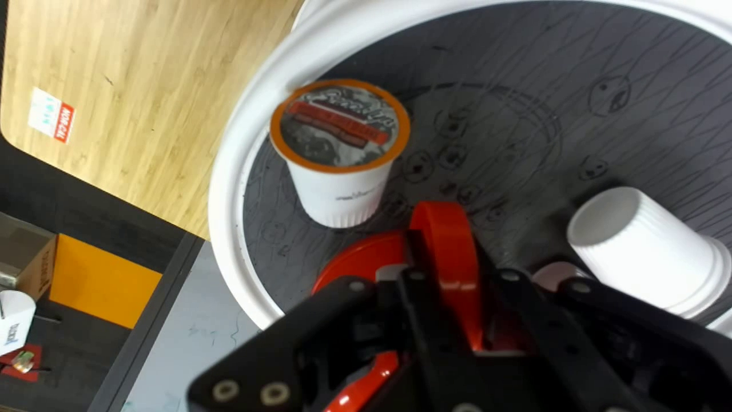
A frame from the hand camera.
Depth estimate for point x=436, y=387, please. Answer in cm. 7.5 cm, roughly.
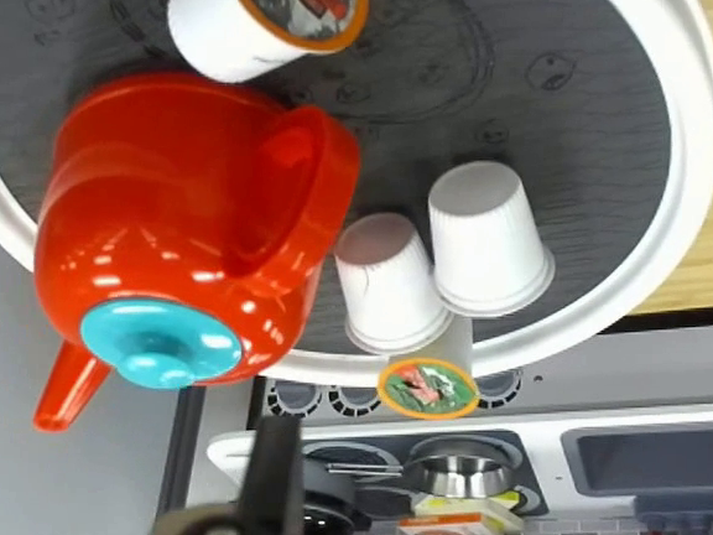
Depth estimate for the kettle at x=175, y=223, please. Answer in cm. 29.8 cm, roughly.
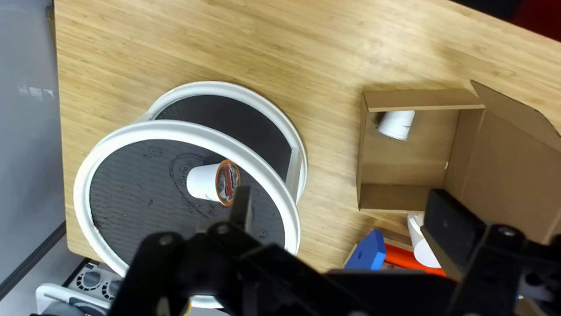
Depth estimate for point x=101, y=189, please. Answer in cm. 41.7 cm, roughly.
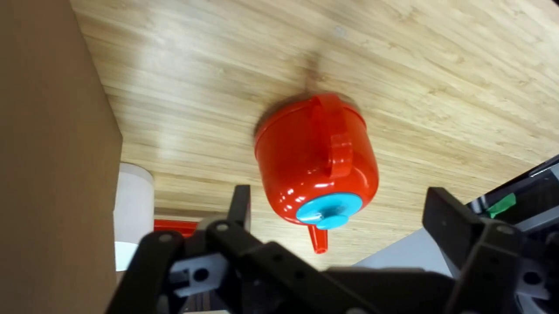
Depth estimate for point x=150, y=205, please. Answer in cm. 31.3 cm, roughly.
